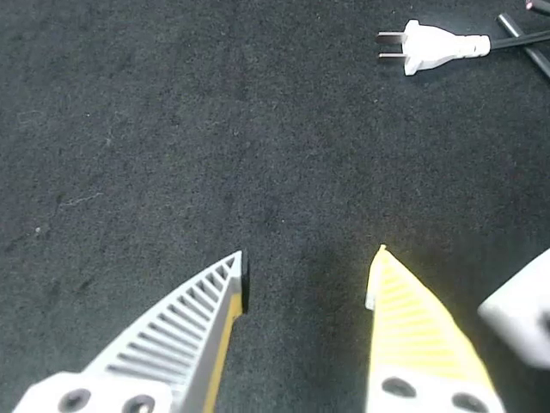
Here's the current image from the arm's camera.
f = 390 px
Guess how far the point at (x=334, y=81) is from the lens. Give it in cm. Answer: about 19.2 cm
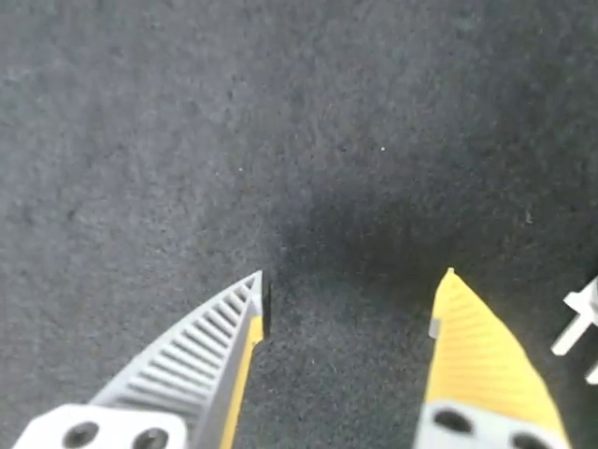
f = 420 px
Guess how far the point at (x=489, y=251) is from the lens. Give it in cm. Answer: about 12.6 cm
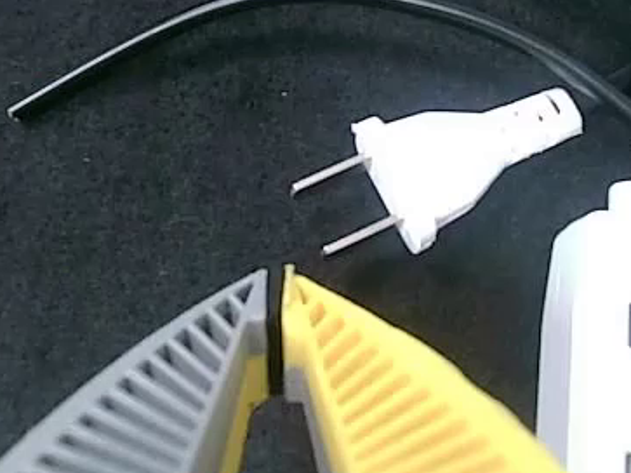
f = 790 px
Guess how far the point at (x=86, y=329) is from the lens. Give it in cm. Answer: about 14.9 cm
